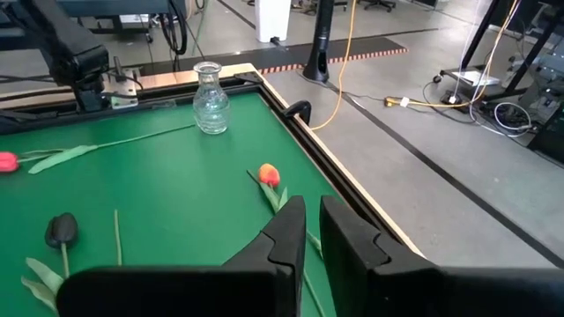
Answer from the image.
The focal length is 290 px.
Q: After going 8 centimetres forward, am I still short of the green stem at pixel (310, 289)?
A: Yep
Q: quick one: wrist camera frame, up or down for the fingers to point at the green stem at pixel (310, 289)
A: Down
